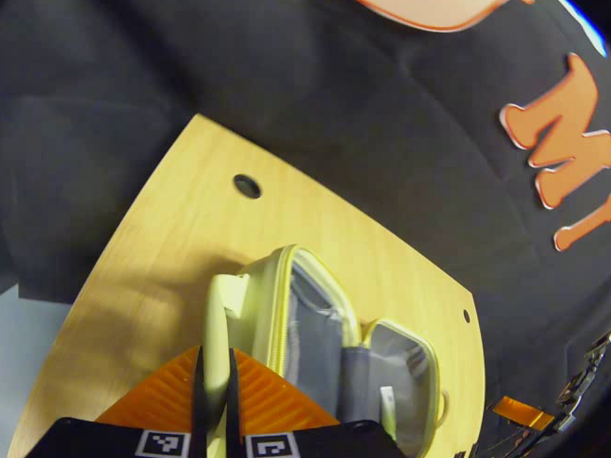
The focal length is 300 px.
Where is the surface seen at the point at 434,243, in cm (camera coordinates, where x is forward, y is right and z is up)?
(75.0, 35.3, -4.5)

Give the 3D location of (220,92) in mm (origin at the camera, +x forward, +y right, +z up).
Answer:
(449, -131, 270)

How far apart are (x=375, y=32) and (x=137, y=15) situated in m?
0.362

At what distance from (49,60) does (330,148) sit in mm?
558

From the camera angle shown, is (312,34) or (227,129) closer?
(312,34)

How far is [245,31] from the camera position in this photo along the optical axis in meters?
0.341

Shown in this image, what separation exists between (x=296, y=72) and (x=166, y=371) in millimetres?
462

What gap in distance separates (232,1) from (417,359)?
646 millimetres

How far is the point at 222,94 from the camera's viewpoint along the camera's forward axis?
452 mm

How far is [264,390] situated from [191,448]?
51mm

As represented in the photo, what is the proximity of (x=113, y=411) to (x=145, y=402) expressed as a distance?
0.014 metres

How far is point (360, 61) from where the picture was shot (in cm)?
38.2

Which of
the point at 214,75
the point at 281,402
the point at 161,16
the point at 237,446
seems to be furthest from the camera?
the point at 214,75

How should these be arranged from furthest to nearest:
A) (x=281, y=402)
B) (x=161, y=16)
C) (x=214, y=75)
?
(x=214, y=75) > (x=161, y=16) > (x=281, y=402)

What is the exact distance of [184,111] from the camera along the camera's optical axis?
0.474 meters

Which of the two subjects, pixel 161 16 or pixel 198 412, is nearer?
pixel 198 412

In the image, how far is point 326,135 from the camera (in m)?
0.514

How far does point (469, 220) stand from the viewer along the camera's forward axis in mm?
686

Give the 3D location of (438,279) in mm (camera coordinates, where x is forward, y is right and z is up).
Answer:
(810, 402, -162)

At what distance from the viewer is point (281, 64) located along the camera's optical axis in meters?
0.397

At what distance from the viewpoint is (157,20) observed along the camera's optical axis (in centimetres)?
30.8

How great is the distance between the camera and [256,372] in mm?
119

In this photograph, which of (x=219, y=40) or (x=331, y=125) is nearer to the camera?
(x=219, y=40)
